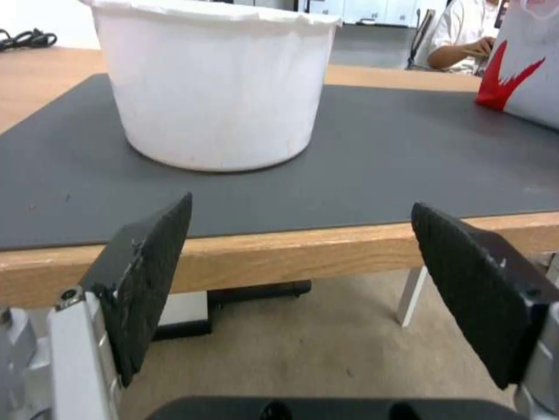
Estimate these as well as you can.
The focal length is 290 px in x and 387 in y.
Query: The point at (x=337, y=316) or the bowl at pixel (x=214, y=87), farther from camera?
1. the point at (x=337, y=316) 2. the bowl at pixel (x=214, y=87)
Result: 1. the point at (x=337, y=316)
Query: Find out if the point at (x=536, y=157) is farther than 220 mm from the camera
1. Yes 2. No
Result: 1. Yes
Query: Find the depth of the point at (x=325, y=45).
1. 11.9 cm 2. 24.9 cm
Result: 2. 24.9 cm
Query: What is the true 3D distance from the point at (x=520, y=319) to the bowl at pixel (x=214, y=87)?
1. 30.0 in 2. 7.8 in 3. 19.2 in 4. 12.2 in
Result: 2. 7.8 in
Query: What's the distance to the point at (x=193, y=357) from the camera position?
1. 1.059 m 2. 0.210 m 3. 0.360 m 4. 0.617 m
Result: 1. 1.059 m
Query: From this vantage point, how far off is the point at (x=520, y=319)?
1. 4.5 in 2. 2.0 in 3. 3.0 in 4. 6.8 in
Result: 3. 3.0 in
